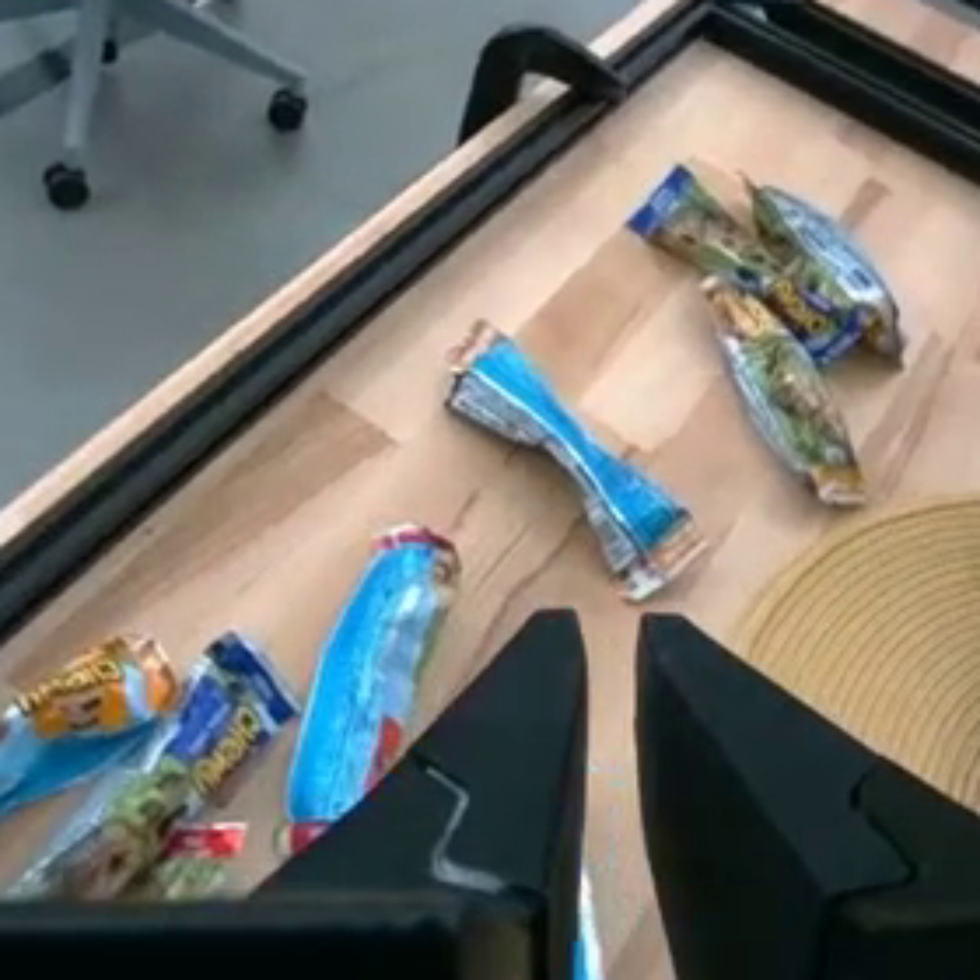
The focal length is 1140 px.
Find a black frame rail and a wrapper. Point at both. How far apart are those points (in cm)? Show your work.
Black frame rail: at (750, 12), depth ≈ 71.8 cm
Wrapper: at (502, 397), depth ≈ 47.1 cm
Offset in the image plane ≈ 30.3 cm
Depth offset = 71.8 - 47.1 = 24.7 cm
Straight-line distance = sqrt(offset in the image plane^2 + depth offset^2) = sqrt(30.3^2 + 24.7^2) = 39.1 cm
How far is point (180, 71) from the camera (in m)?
1.912
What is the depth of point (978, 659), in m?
0.468
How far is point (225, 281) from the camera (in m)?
1.643
